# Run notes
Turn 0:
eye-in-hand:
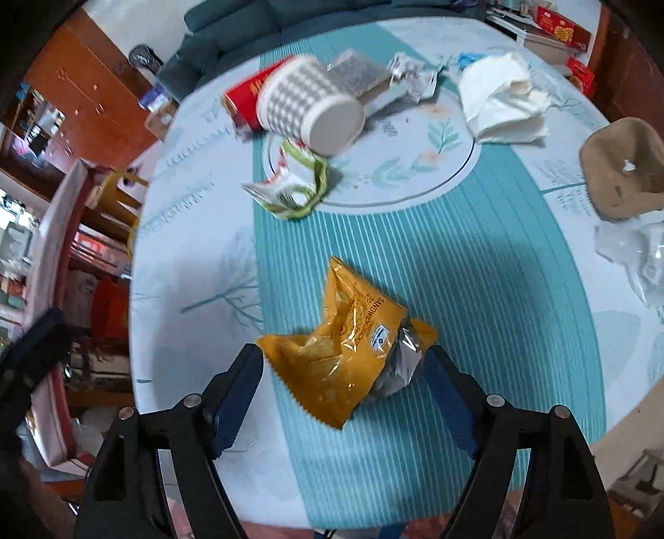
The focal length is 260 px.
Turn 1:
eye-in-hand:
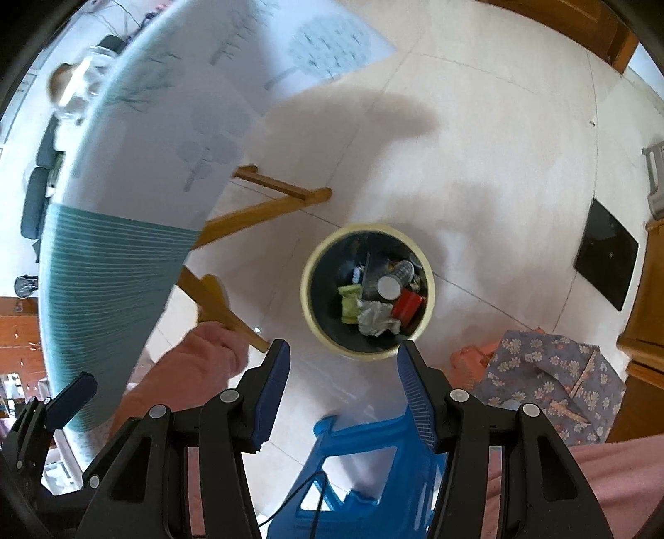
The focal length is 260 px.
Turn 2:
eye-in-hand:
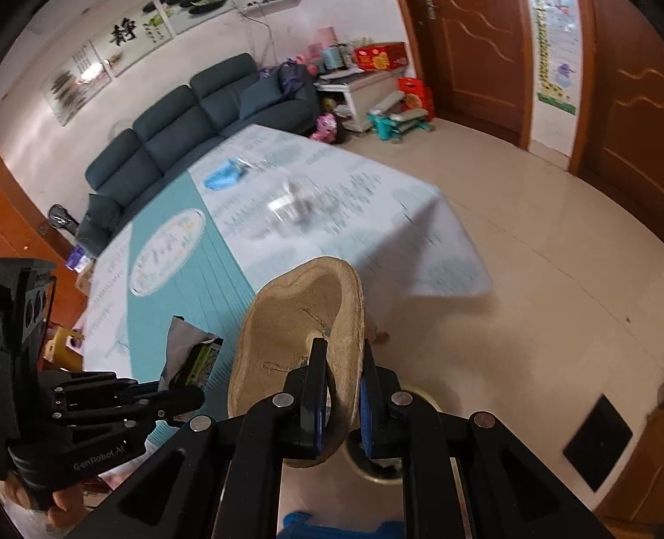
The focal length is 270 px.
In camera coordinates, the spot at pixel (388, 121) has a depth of 1586 mm.
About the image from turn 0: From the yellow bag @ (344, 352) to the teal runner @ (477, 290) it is 83 mm.
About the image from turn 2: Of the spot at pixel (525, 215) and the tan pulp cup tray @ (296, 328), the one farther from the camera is the spot at pixel (525, 215).
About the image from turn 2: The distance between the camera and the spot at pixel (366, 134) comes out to 1838 mm.
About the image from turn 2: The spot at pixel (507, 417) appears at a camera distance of 652 mm.
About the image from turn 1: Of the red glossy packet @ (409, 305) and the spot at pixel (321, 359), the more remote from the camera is the spot at pixel (321, 359).
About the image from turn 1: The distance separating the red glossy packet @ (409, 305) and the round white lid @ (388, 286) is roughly 76 mm.
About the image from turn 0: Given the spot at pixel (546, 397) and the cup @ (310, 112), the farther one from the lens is the cup @ (310, 112).
